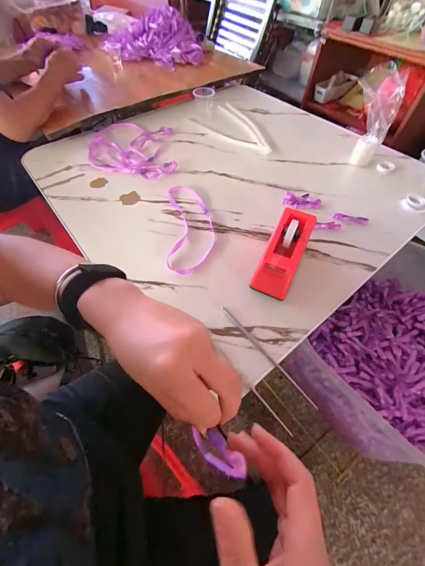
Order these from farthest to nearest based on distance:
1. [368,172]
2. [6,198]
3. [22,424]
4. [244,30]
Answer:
[244,30], [6,198], [368,172], [22,424]

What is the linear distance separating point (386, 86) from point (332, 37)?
4.101 feet

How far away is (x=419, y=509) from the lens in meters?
0.932

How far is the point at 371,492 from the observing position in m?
0.932

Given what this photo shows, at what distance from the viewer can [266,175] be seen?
69.9cm

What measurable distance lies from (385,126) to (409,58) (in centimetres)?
98.2

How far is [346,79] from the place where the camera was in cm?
156.3

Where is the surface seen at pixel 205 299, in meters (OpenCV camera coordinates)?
(-0.014, 0.024, 0.427)

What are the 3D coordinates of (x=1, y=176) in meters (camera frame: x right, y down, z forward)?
(-0.748, -0.380, 0.867)

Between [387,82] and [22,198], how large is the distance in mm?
1163

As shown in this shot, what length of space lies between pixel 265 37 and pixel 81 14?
1146mm

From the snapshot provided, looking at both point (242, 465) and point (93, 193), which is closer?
point (242, 465)

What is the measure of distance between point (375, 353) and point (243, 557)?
58.7 centimetres

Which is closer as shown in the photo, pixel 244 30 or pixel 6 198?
pixel 6 198

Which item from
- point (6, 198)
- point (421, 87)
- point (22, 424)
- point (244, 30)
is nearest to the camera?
point (22, 424)

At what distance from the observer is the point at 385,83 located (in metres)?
0.519

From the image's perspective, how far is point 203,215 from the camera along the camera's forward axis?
541mm

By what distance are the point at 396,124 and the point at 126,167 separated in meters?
1.475

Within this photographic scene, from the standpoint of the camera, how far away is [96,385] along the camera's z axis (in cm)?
52.7

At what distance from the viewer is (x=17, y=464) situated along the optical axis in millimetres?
185

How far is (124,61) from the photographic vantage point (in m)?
0.976

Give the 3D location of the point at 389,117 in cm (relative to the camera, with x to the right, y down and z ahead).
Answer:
(36.5, -34.6, 53.0)

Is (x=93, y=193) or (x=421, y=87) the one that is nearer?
(x=93, y=193)
